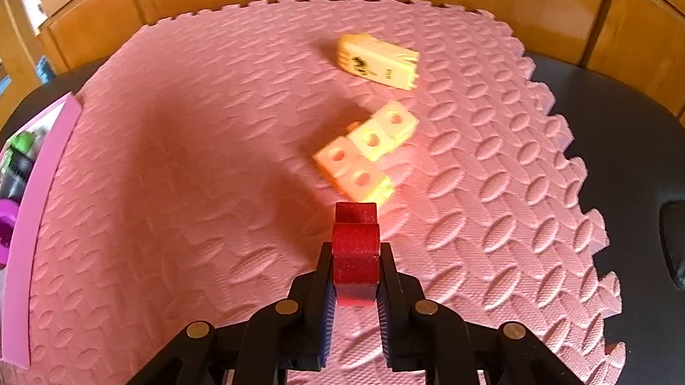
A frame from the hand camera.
> Ignoring how they appear in the image, which is bigger: the yellow rectangular toy at (378,62) or the red block at (355,253)?
yellow rectangular toy
> Thinking about the yellow rectangular toy at (378,62), would the red block at (355,253) need to go farther away from the camera or closer to the camera to end up in the same spot?
farther
> When the yellow rectangular toy at (378,62) is moved to the red block at (355,253), is the motion up or down in the image?
down
